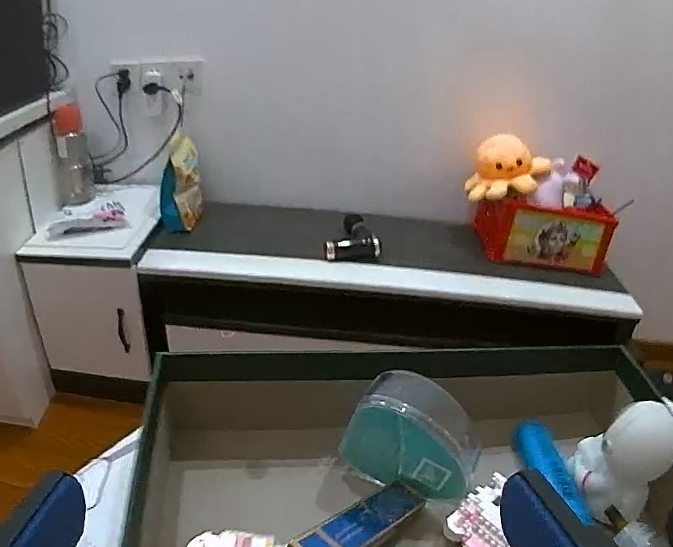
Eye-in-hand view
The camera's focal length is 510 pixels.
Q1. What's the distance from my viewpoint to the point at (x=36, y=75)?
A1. 102.3 cm

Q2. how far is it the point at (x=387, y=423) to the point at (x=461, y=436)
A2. 3.9 cm

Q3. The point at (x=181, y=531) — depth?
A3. 20.7 cm

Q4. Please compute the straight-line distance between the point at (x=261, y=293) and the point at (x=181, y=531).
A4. 85.7 cm

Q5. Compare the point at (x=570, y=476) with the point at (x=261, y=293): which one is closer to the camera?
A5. the point at (x=570, y=476)

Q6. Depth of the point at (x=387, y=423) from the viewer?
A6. 22.1 cm

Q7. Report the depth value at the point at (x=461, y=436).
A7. 22.7 cm

